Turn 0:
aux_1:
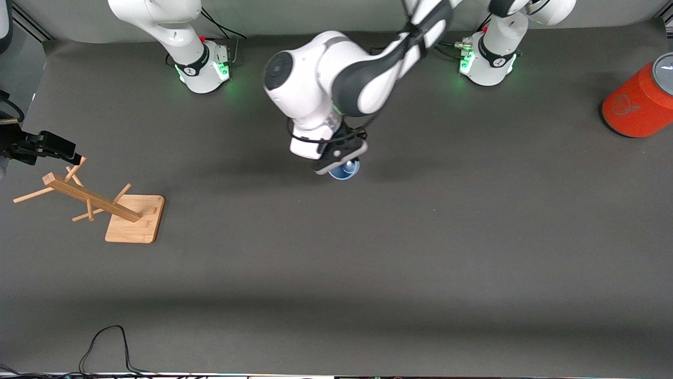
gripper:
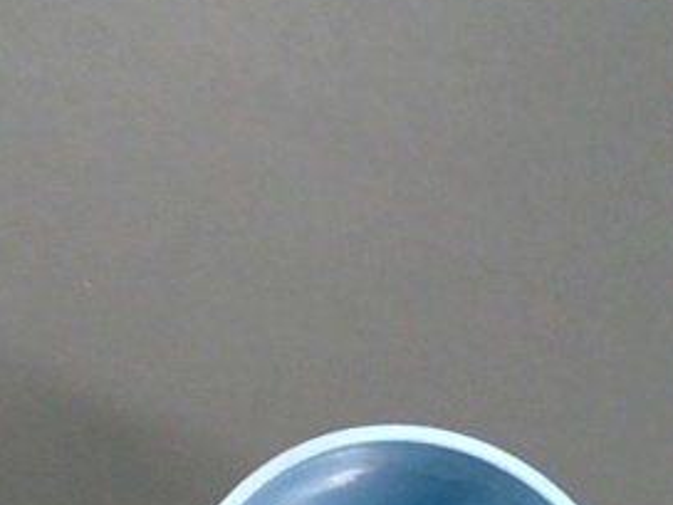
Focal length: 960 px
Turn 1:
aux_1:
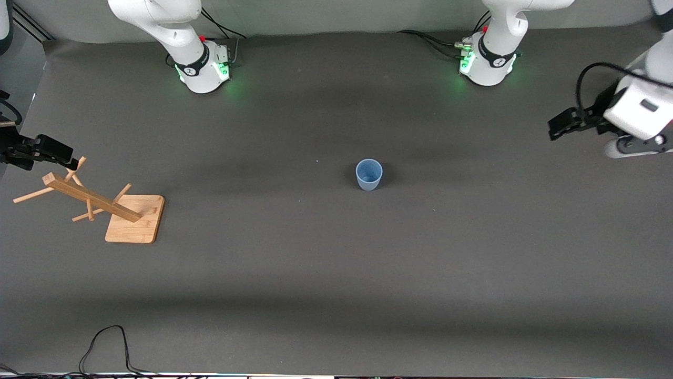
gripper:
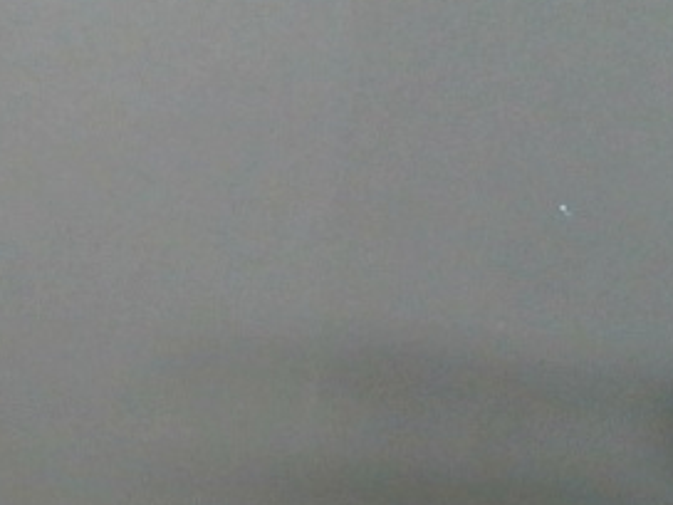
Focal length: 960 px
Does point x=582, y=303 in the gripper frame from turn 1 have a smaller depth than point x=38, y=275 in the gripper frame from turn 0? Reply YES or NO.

NO

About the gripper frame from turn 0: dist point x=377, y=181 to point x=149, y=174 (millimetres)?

103 mm

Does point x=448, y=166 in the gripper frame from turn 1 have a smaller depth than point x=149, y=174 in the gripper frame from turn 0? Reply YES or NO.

NO

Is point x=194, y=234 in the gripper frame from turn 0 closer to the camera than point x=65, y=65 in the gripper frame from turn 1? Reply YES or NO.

YES

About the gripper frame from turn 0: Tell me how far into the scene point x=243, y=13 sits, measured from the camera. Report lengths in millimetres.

426 mm

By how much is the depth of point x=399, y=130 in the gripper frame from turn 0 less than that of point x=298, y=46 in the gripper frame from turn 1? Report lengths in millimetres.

147 mm

